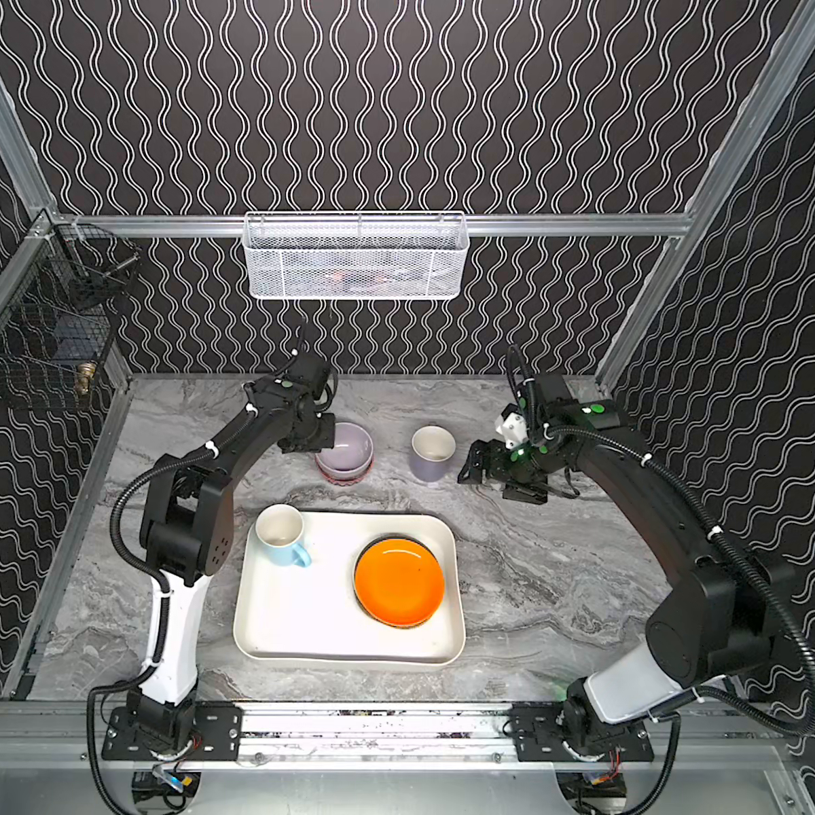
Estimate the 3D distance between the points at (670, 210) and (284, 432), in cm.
84.2
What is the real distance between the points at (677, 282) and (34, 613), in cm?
138.6
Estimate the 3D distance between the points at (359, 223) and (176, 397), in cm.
58.3
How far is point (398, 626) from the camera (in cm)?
84.5
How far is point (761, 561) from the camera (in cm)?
44.5
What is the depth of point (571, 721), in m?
0.69
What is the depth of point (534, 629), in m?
0.86
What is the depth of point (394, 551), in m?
0.90
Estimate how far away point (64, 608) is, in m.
0.88
